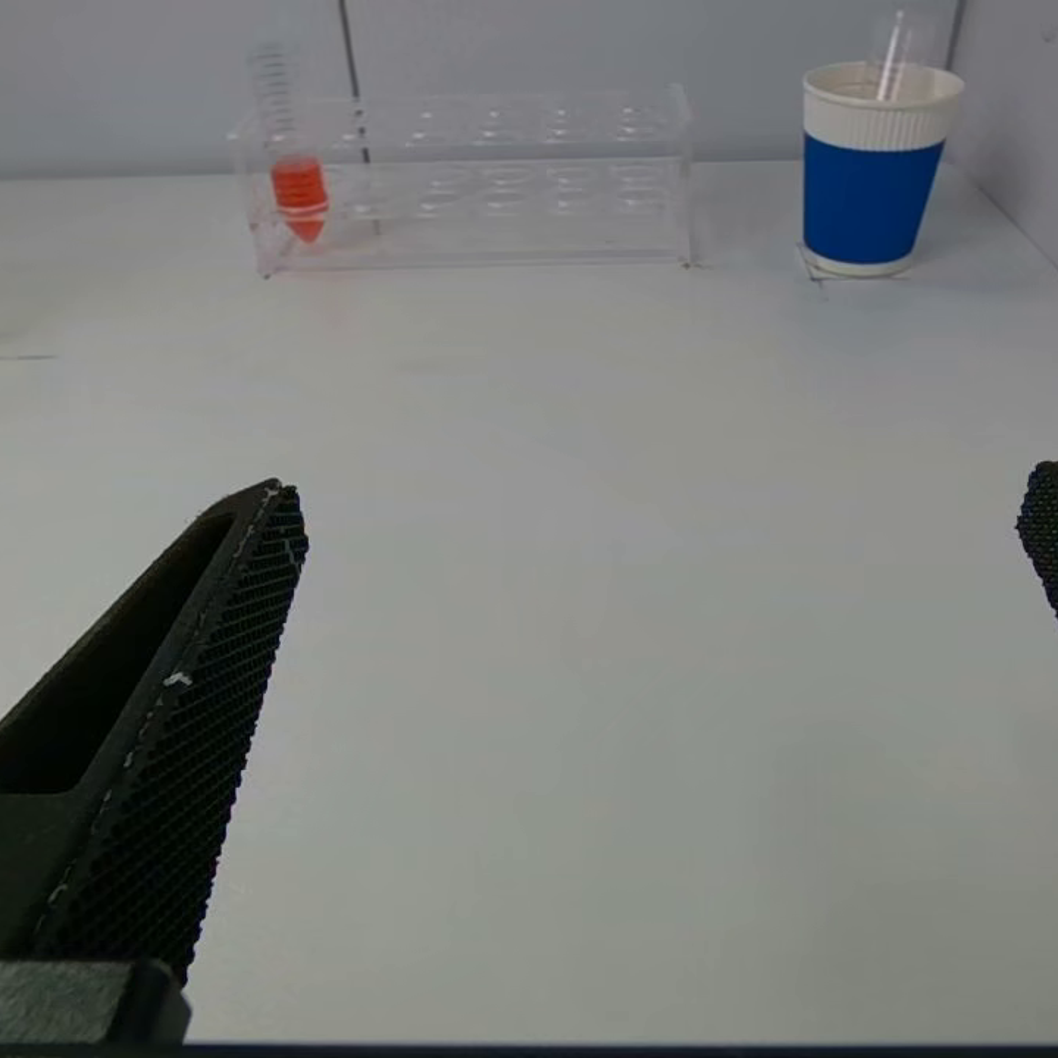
For my lab report, what is the width of the blue paper cup seen at (x=872, y=137)?
Answer: 6.4 cm
